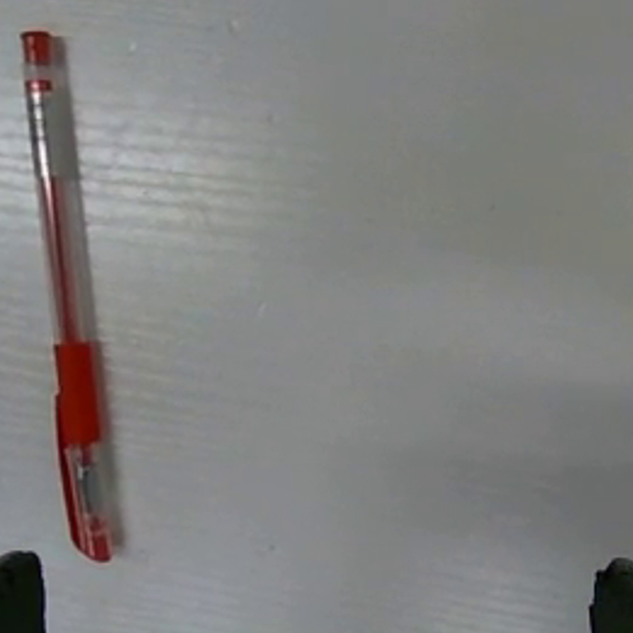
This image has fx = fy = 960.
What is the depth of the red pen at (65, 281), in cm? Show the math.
Actual size ≈ 14.8 cm
Endpoints: (41, 33), (92, 559)
Size in the image = √((92 - 41)² + (559 - 33)²) = 528 px
Depth = focal length × actual size / size in the image = 960 × 14.8 / 528 = 26.9 cm
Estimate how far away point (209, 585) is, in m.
0.292
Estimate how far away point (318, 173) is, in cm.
26.1
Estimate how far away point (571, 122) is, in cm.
25.3
